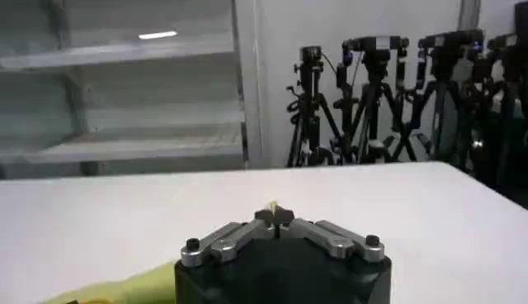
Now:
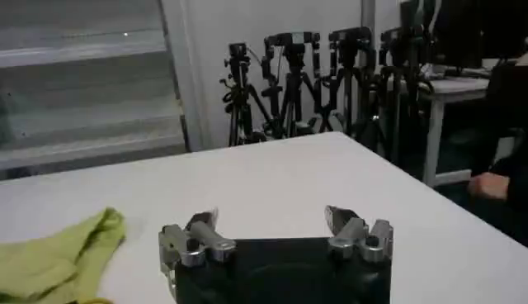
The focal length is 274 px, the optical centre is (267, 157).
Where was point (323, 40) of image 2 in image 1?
[412, 46]
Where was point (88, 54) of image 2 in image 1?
[158, 53]
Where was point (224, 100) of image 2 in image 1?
[289, 109]
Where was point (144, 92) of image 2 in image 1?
[209, 94]
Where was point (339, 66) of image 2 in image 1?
[429, 78]
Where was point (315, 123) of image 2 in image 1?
[392, 143]
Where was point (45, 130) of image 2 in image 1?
[115, 126]
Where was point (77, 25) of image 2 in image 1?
[154, 25]
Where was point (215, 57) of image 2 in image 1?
[284, 61]
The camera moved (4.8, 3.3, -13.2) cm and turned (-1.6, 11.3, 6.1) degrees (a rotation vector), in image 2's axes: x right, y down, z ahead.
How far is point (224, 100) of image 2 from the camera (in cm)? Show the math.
Match in image 1: (289, 109)
Lens distortion: small
Corrected for the turn = (289, 109) rotated by (1.6, -11.3, -6.1) degrees = (229, 102)
Disparity in x = 229 - 224 = 5 px, too small to triangulate
Depth by eye: about 139.1 cm
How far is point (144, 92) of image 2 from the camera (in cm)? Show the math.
Match in image 1: (209, 94)
Lens distortion: small
Corrected for the turn = (209, 94) rotated by (1.6, -11.3, -6.1) degrees = (141, 91)
Disparity in x = 141 - 144 = -3 px, too small to triangulate
Depth by eye: about 139.5 cm
